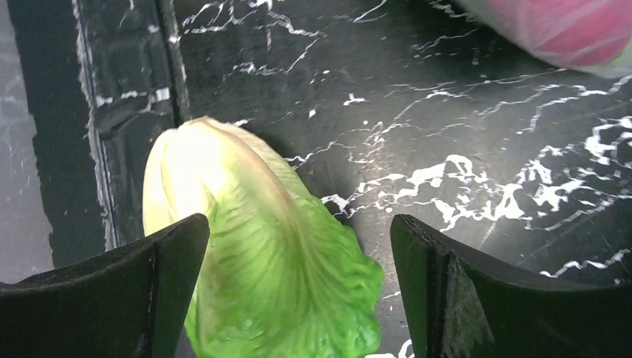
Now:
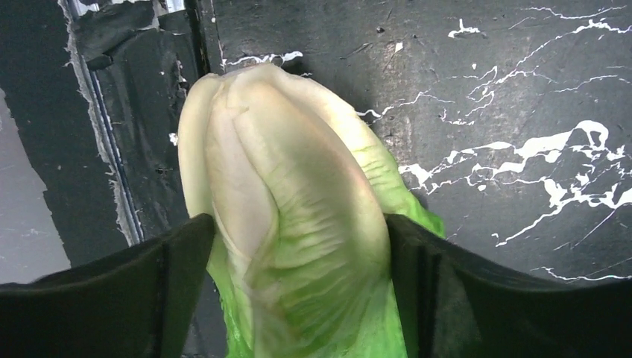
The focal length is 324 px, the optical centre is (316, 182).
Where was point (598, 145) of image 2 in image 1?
[466, 172]
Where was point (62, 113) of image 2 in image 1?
[75, 171]
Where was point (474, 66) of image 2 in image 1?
[365, 122]
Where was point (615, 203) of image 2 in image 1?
[494, 216]
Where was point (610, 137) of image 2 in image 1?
[473, 166]
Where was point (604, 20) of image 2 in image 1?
[444, 90]
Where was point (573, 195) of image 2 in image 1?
[459, 211]
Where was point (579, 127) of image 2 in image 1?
[448, 159]
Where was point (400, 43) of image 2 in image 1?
[312, 110]
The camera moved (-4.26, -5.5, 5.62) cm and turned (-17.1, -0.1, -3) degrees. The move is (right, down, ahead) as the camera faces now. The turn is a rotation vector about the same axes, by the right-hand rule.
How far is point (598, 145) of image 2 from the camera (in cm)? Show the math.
In image 1: (466, 172)
Lens distortion: small
Without the rotation = (466, 172) rotated by (17.1, 0.1, 3) degrees = (478, 80)
Parallax in x = 478 - 598 = -120 px
Pixels from centre = 478 - 316 = 162 px
Depth = (focal length * move right - pixels from centre * move ahead) / parallax = (324 * (-4.26) - 162 * 5.62) / (-120) = (-1380.24 - 910.44) / (-120) = -2290.68 / (-120) = 19.1 cm
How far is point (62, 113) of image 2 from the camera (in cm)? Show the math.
In image 1: (75, 171)
Lens distortion: small
Without the rotation = (75, 171) rotated by (17.1, 0.1, 3) degrees = (64, 56)
Parallax in y = 56 - 113 = -57 px
Pixels from centre = 56 - 182 = -126 px
Depth = (focal length * move down - pixels from centre * move ahead) / parallax = (324 * (-5.5) - (-126) * 5.62) / (-57) = (-1782 - (-708.12)) / (-57) = -1073.88 / (-57) = 18.8 cm
